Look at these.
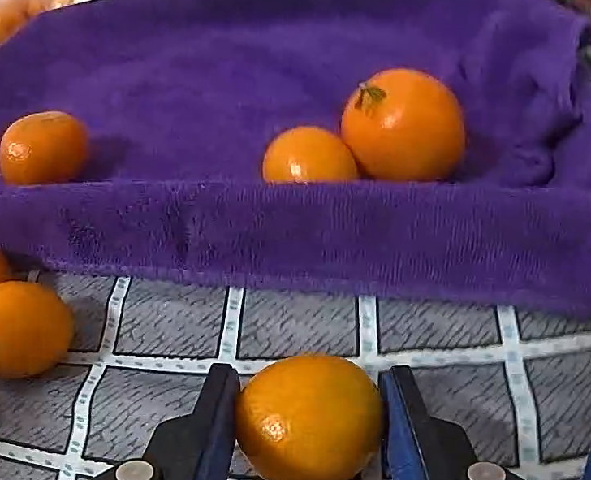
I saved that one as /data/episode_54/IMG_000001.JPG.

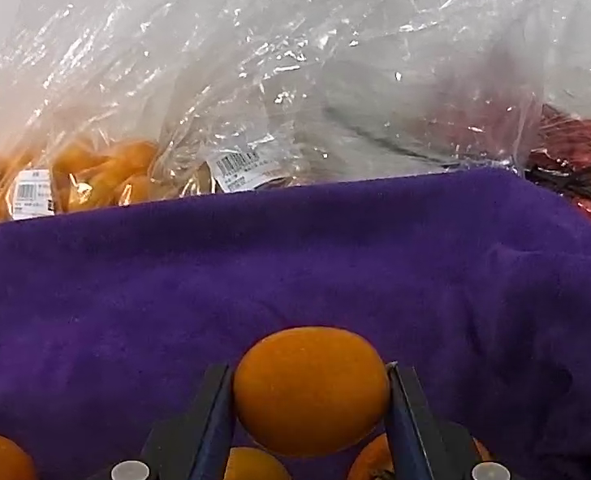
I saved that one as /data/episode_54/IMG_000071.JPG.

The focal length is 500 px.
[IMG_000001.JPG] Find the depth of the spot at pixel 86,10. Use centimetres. roughly 30.4 cm
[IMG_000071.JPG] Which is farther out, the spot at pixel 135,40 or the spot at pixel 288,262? the spot at pixel 135,40
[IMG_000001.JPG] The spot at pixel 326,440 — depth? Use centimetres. roughly 9.7 cm
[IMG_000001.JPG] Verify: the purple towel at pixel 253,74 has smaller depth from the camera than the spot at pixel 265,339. no
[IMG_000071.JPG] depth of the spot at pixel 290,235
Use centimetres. roughly 25.3 cm
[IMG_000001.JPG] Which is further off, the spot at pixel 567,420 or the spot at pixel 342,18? the spot at pixel 342,18
